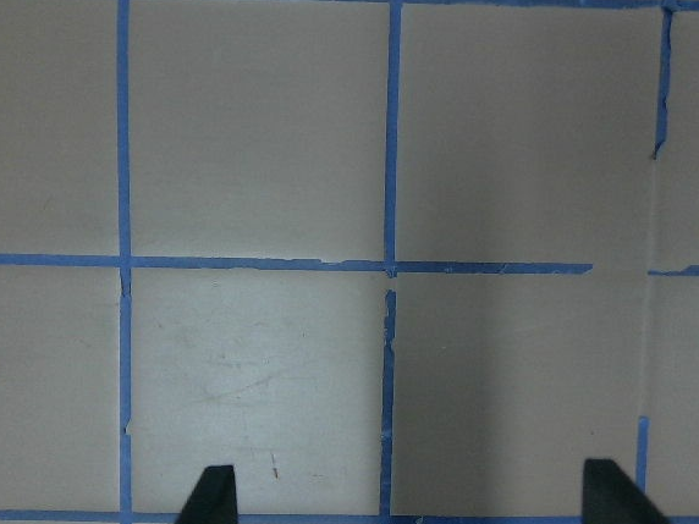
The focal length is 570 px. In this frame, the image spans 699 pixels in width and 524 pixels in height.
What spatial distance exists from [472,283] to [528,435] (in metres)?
0.152

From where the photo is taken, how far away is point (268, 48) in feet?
1.659

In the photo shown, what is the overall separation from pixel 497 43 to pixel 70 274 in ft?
1.430

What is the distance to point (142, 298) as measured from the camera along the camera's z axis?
0.517m

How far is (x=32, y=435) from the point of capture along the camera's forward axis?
0.524m

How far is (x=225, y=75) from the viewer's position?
50.7 centimetres

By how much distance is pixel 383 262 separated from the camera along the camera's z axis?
0.515 m

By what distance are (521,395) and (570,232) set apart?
15.6 cm

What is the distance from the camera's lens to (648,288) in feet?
1.693

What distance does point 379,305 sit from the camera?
0.517 metres

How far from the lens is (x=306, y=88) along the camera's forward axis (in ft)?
1.665

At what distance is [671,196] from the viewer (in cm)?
51.2

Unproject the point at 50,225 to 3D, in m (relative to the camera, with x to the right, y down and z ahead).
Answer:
(-0.268, -0.033, 0.514)

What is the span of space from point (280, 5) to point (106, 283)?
29.3cm

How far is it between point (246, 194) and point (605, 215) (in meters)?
0.327

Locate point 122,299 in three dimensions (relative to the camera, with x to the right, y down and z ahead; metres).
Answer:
(-0.205, 0.034, 0.518)

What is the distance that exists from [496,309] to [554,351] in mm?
66

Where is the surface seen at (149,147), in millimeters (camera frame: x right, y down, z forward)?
(-178, -102, 510)
